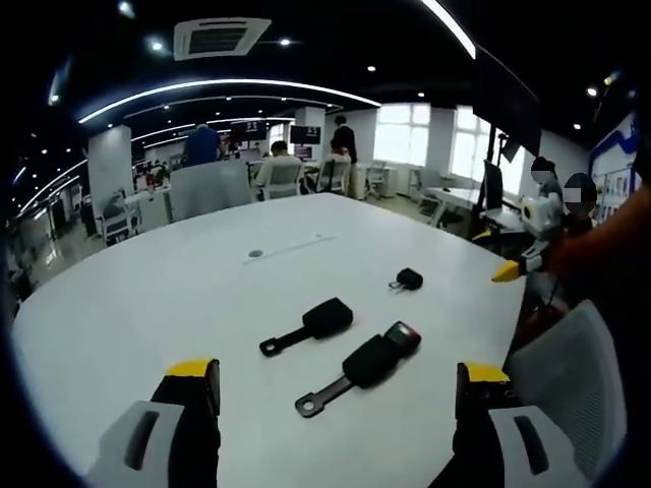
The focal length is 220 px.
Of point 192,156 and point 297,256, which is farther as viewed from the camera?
point 192,156

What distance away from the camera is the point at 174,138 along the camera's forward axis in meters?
4.236

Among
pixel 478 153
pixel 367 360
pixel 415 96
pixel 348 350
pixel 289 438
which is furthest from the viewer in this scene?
pixel 415 96

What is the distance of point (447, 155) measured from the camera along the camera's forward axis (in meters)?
3.330

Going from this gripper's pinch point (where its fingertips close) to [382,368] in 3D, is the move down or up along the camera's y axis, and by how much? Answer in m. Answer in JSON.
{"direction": "down", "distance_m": 0.083}

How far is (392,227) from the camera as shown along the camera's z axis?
0.784 meters

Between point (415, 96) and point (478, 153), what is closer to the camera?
point (478, 153)

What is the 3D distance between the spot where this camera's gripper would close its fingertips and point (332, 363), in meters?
0.191

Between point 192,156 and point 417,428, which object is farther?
point 192,156

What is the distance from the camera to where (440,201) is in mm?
1889

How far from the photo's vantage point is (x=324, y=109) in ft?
16.700

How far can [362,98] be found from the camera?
13.035 feet

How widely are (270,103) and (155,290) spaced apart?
21.949 feet

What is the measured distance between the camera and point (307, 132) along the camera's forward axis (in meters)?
3.588

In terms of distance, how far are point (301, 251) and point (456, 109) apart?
4296 mm

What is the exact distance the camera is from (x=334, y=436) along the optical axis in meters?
0.187

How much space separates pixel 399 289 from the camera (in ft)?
1.466

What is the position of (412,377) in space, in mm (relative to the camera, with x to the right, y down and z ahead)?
(109, 166, 260)

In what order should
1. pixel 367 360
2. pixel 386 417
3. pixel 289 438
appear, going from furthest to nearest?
pixel 367 360 → pixel 386 417 → pixel 289 438

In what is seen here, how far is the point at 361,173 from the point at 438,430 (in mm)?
3883

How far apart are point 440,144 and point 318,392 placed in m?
4.431

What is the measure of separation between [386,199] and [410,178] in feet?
2.499

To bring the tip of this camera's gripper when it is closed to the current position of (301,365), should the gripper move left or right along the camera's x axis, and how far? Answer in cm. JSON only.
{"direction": "left", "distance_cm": 5.2}

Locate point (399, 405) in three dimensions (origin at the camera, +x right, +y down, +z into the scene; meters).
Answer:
(0.082, 0.186, 0.224)

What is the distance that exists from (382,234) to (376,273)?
0.259 metres

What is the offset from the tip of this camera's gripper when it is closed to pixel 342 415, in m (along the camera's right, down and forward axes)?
(0.004, 0.130, 0.098)

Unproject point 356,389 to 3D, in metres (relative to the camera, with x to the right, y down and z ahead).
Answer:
(0.027, 0.170, 0.247)
